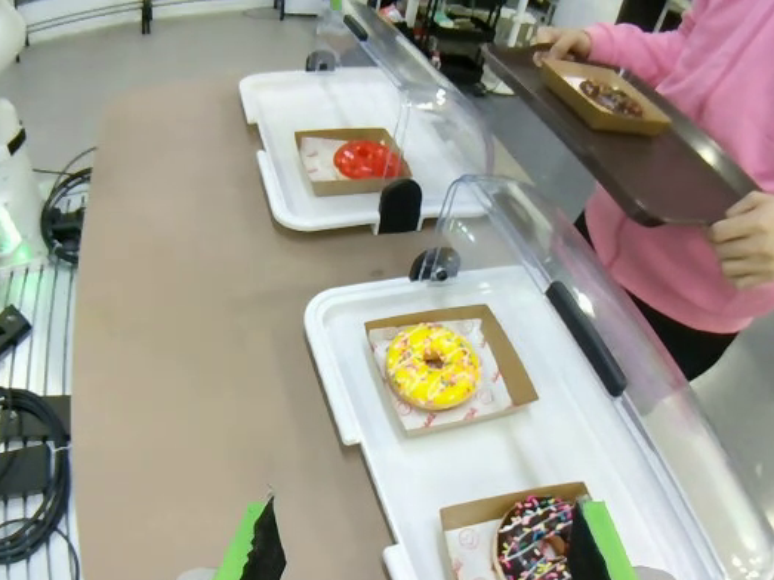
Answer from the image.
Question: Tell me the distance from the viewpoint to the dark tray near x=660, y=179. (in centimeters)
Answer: about 50.2 centimeters

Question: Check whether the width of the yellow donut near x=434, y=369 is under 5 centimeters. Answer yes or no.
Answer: no

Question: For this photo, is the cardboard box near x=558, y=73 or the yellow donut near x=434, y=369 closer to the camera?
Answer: the yellow donut

